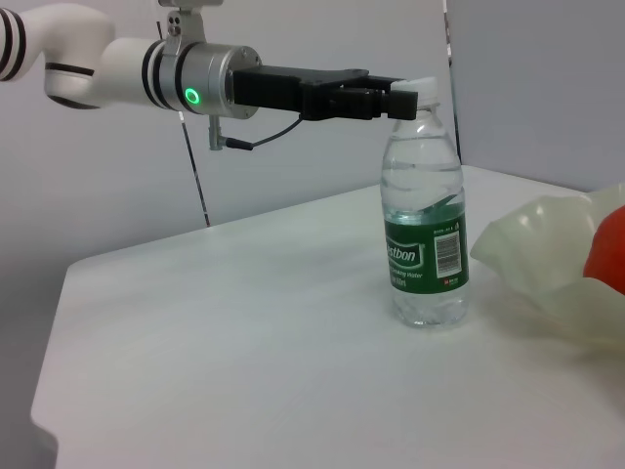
(1) The bottle — how long is it? Report lengths in cm.
Solution: 17.5 centimeters
(2) the bottle how wide
Report lengths in cm.
Solution: 5.6 centimeters
(3) How far would I have to move to get from the fruit plate near (x=537, y=248) to the bottle near (x=422, y=170) in a straight line? Report lengths in cm.
Solution: 14.7 centimeters
(4) Estimate how far from the lens the fruit plate is. Report lengths in cm.
Solution: 48.4 centimeters
